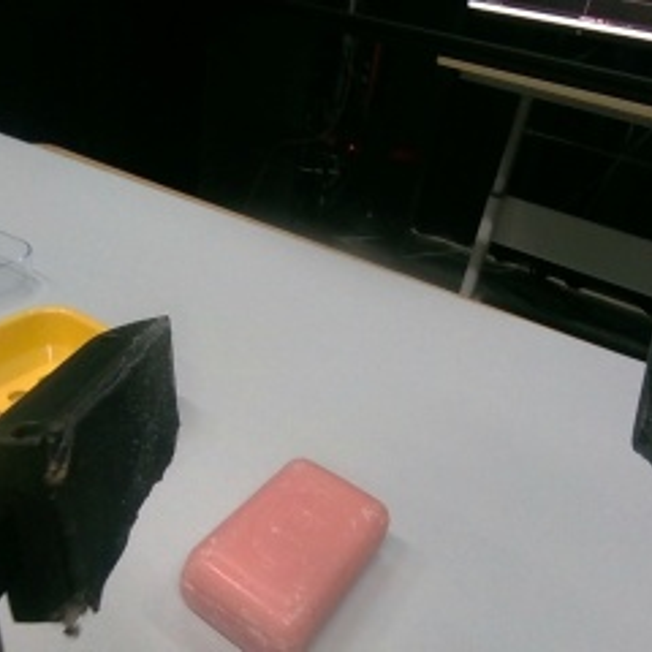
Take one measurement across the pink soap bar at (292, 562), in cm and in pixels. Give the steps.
Physical span ≈ 5.2 cm
Edges: (229, 516), (341, 598)
Span in pixels = √((341 − 229)² + (598 − 516)²) = 139 px
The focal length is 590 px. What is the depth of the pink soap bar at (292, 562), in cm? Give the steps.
Distance = focal length × physical span / span in pixels = 590 × 5.2 / 139 = 22.1 cm
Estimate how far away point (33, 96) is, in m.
1.302
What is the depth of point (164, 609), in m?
0.224
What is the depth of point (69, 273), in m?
0.430
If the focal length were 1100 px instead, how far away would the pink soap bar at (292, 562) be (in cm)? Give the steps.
Distance = focal length × physical span / span in pixels = 1100 × 5.2 / 139 = 41.2 cm
